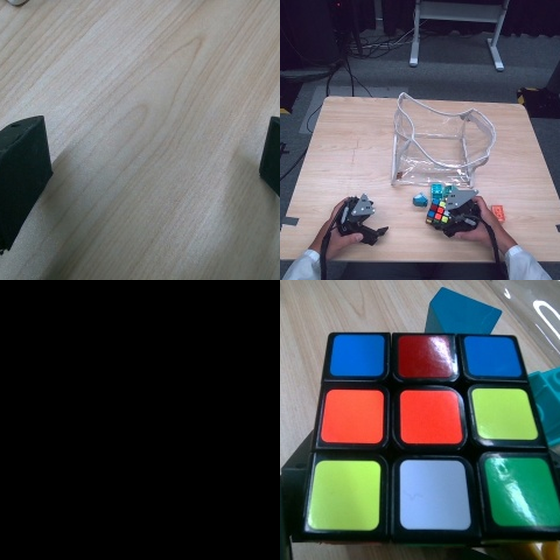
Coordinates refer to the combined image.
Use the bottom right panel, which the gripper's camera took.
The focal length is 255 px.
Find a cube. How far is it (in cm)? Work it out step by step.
Location: (434, 434)
Endpoints: (313, 437), (545, 441)
Size in pixels = √((545 - 313)² + (441 - 437)²) = 232 px
Physical size ≈ 6.3 cm
Distance = focal length × physical size / size in pixels = 255 × 6.3 / 232 = 6.9 cm
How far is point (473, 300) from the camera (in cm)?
12.0
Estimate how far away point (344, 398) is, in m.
0.075
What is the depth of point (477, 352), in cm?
8.1
